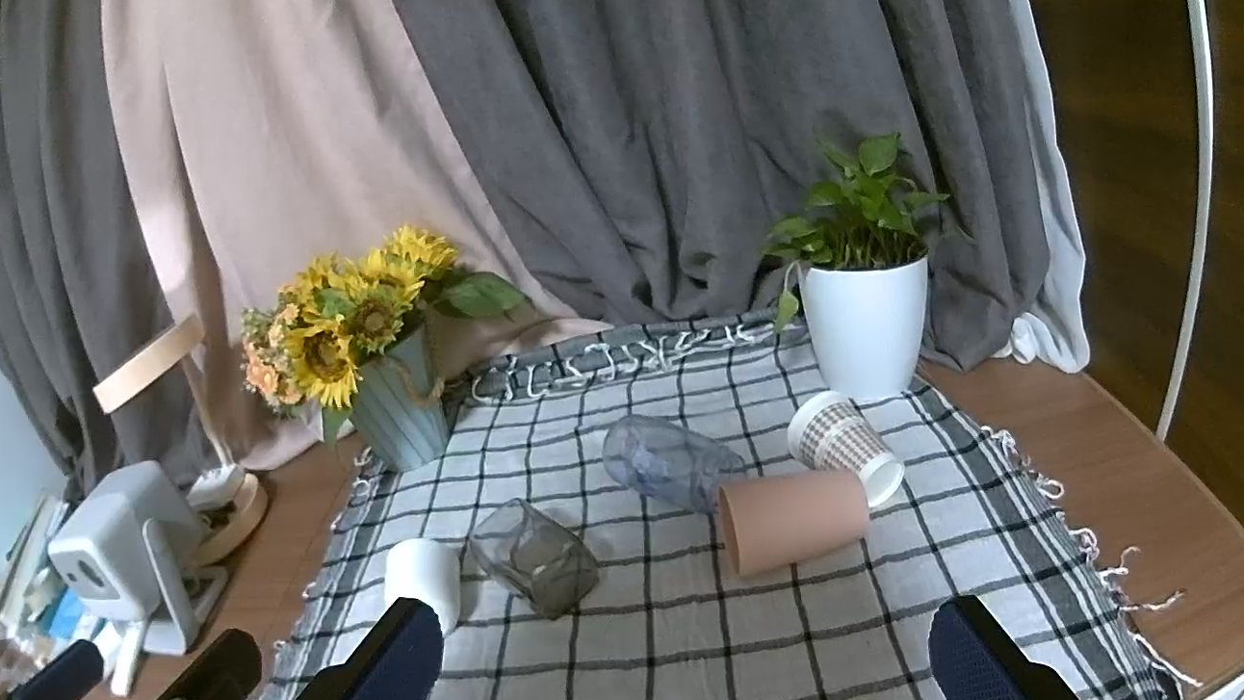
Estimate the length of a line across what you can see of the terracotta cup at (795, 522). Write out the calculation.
Real size ≈ 6.5 cm
Endpoints: (785, 476), (804, 560)
Size in the image = √((804 - 785)² + (560 - 476)²) = 86 px
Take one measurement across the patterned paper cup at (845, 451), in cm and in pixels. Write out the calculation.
Real size ≈ 11.1 cm
Endpoints: (801, 407), (890, 497)
Size in the image = √((890 - 801)² + (497 - 407)²) = 127 px
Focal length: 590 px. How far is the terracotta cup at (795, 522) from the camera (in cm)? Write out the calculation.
Distance = focal length × real size / size in the image = 590 × 6.5 / 86 = 44.6 cm
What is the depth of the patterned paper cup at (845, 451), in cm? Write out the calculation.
Distance = focal length × real size / size in the image = 590 × 11.1 / 127 = 51.6 cm
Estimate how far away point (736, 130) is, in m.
0.599
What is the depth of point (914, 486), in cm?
49.7
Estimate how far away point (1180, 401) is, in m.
0.430
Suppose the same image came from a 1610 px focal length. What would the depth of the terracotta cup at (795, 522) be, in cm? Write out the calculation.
Distance = focal length × real size / size in the image = 1610 × 6.5 / 86 = 121.7 cm
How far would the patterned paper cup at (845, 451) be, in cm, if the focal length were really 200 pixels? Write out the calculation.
Distance = focal length × real size / size in the image = 200 × 11.1 / 127 = 17.5 cm
